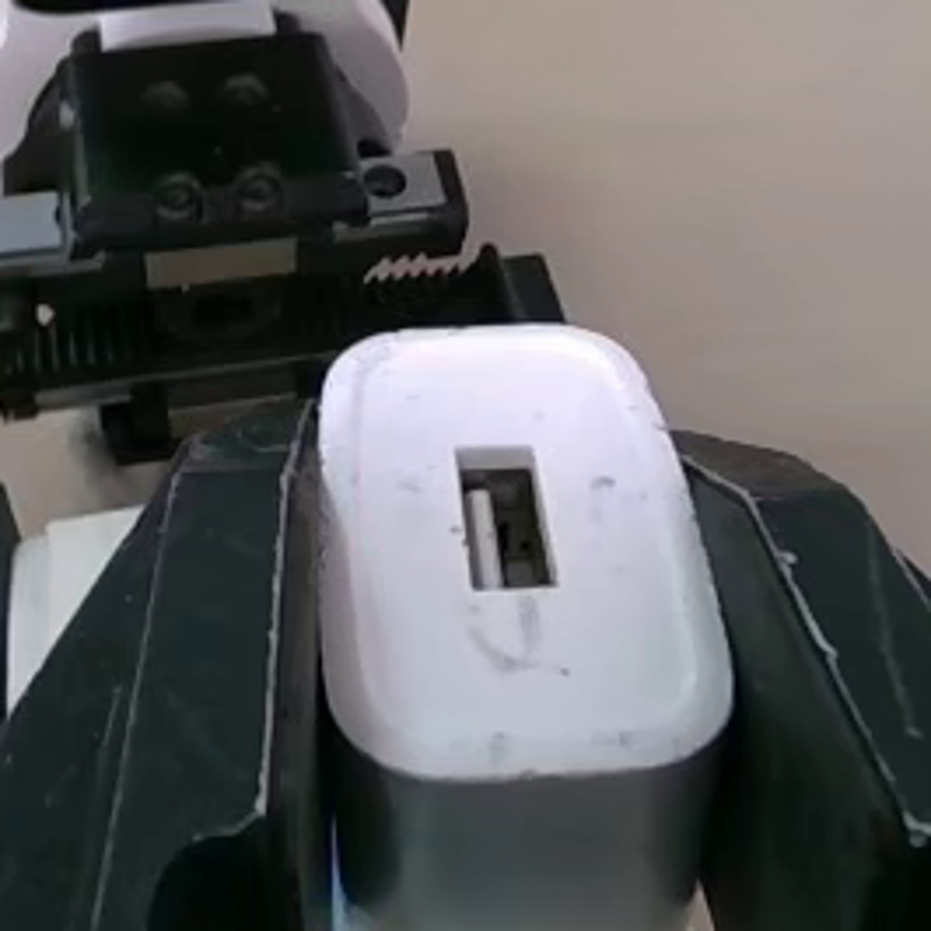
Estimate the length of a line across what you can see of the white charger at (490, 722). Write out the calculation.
Real size ≈ 2.1 cm
Edge pixels: (335, 724), (730, 719)
Apparent size = √((730 − 335)² + (724 − 719)²) = 395 px
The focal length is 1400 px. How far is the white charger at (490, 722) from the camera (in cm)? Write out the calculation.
Distance from the camera = focal length × real size / apparent size = 1400 × 2.1 / 395 = 7.4 cm
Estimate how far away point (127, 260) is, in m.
0.172
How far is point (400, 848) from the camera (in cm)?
7.5
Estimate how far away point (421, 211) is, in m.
0.179
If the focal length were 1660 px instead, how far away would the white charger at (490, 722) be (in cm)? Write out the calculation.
Distance from the camera = focal length × real size / apparent size = 1660 × 2.1 / 395 = 8.8 cm
